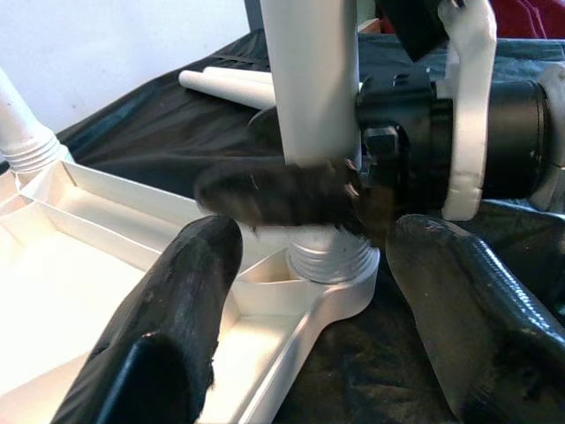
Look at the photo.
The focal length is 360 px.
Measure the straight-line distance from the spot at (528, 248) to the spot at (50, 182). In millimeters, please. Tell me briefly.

The real-world distance between the spot at (528, 248) and the spot at (50, 182) is approximately 348 mm.

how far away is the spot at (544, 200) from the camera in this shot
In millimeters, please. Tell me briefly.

Along the camera's viewing axis, the spot at (544, 200) is 134 mm out.

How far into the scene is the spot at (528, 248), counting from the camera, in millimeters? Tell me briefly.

In this image, the depth of the spot at (528, 248) is roughly 203 mm.

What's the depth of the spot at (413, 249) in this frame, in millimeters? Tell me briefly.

In this image, the depth of the spot at (413, 249) is roughly 88 mm.

